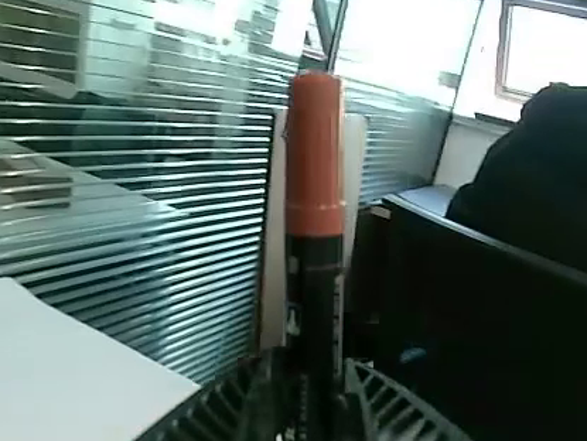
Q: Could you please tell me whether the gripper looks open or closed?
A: Closed around an object
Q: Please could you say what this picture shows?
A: The picture shows an upright black marker with a reddish-orange cap between dark ribbed gripper fingers, in an indoor space with a striped glass partition.
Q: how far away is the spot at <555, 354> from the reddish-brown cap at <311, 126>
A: about 0.659 m
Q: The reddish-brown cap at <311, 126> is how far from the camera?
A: about 0.115 m
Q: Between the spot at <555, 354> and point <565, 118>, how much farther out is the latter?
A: about 0.157 m
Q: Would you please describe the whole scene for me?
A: A marker with a black body and a reddish-orange cap stands upright in the middle of the view, with dark ribbed gripper fingers at the bottom. Behind it is a glass partition with horizontal stripes, and a white surface is visible at the lower left. On the right are large dark shapes, with a bright window above them.
